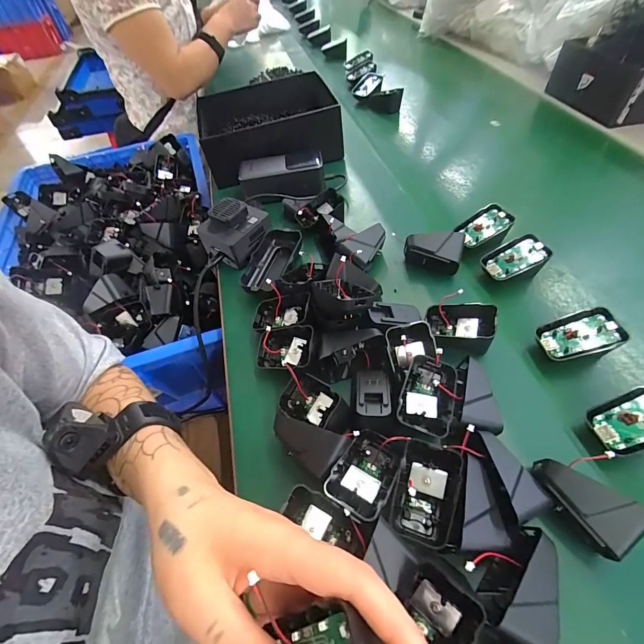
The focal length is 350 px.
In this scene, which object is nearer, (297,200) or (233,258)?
(233,258)

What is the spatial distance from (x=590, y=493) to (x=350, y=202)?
1.514 feet

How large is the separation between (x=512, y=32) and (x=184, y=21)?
831 mm

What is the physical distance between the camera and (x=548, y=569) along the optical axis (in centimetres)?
22.0

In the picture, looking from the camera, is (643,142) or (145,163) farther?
(145,163)

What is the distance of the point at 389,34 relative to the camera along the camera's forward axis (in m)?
1.207

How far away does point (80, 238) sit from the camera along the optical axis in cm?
57.1

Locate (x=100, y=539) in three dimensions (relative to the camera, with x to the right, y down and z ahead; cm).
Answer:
(-14.2, 14.0, 22.4)

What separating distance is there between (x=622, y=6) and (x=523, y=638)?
37.95 inches

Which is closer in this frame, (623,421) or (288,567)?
(288,567)

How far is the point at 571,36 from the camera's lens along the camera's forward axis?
755mm

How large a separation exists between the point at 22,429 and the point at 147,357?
23.8cm

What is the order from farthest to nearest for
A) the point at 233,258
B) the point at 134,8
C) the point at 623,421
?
1. the point at 134,8
2. the point at 233,258
3. the point at 623,421

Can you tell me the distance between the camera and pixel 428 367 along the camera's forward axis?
326 mm

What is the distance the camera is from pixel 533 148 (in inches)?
31.63

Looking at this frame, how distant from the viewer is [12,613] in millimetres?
169

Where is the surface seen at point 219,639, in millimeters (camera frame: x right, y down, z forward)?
(-44, 137, 150)

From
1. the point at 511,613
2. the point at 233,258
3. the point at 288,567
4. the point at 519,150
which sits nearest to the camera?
the point at 288,567

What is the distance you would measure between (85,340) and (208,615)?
25.0 centimetres

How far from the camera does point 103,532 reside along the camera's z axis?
228mm

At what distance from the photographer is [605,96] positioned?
2.084 ft

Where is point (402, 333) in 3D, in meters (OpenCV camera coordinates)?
(0.078, 0.011, 0.334)

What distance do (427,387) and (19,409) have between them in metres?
0.297
